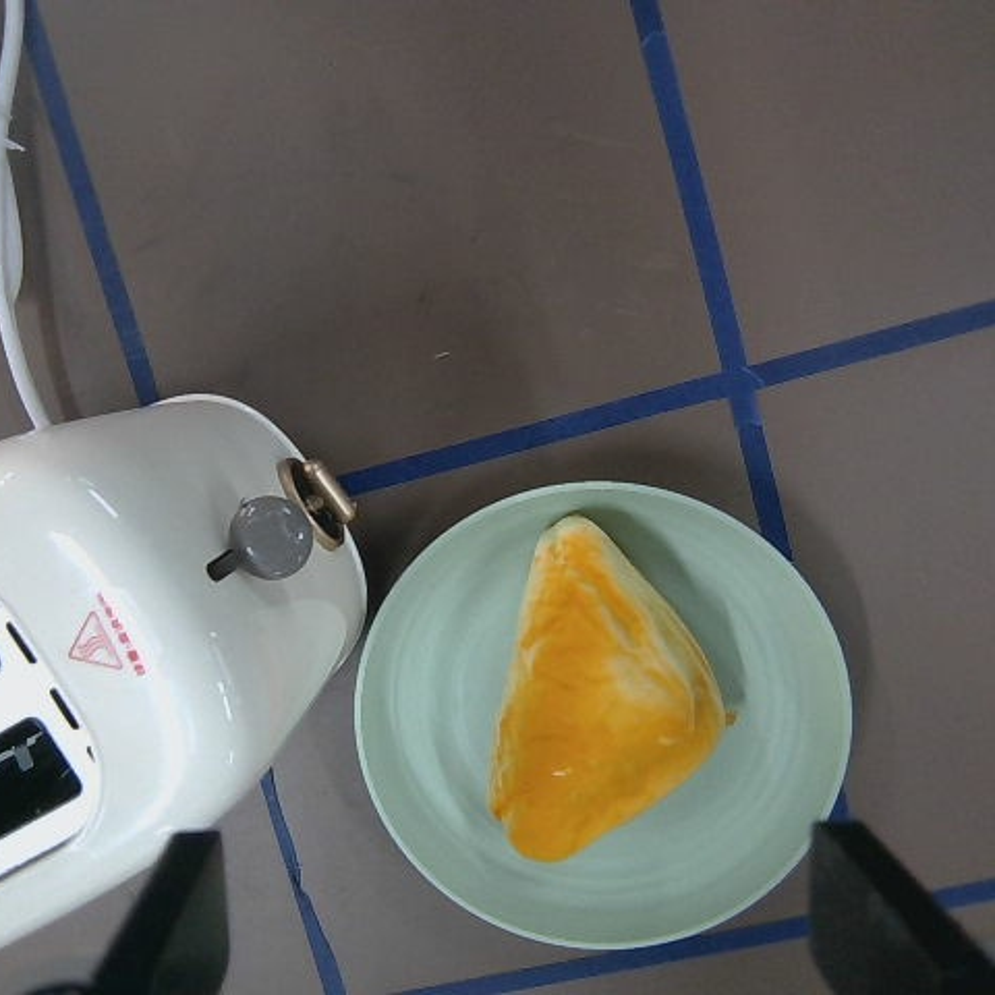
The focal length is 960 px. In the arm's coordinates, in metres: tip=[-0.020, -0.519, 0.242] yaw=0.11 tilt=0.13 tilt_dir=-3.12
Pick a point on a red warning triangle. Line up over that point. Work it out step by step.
Red warning triangle: at (92, 647)
Where the gripper would land: (541, 592)
Offset right in the picture ≈ -0.116 m
Offset up in the picture ≈ 0.010 m, ignoring height (the point only appears below the landing spot because of the viewpoint)
Picture right, in the arm's axes = (cos(yaw), sin(yaw)) = (cos(0.11), sin(0.11)) = (0.994, 0.110)
Picture up, in the arm's axes = (-sin(yaw), cos(yaw)) = (-0.110, 0.994)
Move = offset right × picture right + offset up × picture up = -0.116 × (0.994, 0.110) + 0.010 × (-0.110, 0.994) = (-0.116, -0.003) m
Target = tip + move = (-0.020, -0.519) + (-0.116, -0.003) = (-0.136, -0.522) m
Distance to move = √((-0.116)² + (-0.003)²) = 0.116 m
Lined up before moving (within 0.02 m)? 0.116 ≥ 0.02, so no
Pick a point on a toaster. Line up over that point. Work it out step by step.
Toaster: at (152, 564)
Where the gripper would land: (541, 592)
Offset right in the picture ≈ -0.099 m
Offset up in the picture ≈ 0.031 m
Picture right, in the arm's axes = (cos(yaw), sin(yaw)) = (cos(0.11), sin(0.11)) = (0.994, 0.110)
Picture up, in the arm's axes = (-sin(yaw), cos(yaw)) = (-0.110, 0.994)
Move = offset right × picture right + offset up × picture up = -0.099 × (0.994, 0.110) + 0.031 × (-0.110, 0.994) = (-0.102, 0.020) m
Target = tip + move = (-0.020, -0.519) + (-0.102, 0.020) = (-0.122, -0.499) m
Distance to move = √((-0.102)² + 0.020²) = 0.104 m
Lined up before moving (within 0.02 m)? 0.104 ≥ 0.02, so no
